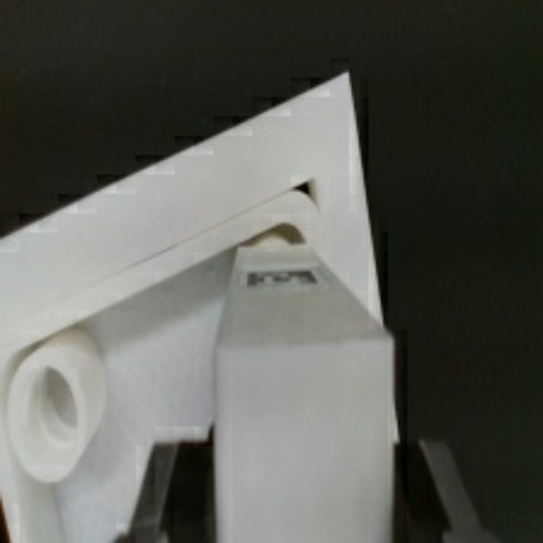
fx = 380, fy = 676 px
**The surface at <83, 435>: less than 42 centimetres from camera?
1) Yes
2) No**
1)

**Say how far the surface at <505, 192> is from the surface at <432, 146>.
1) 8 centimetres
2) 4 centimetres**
2)

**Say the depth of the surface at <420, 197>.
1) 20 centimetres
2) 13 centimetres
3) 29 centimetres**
1)

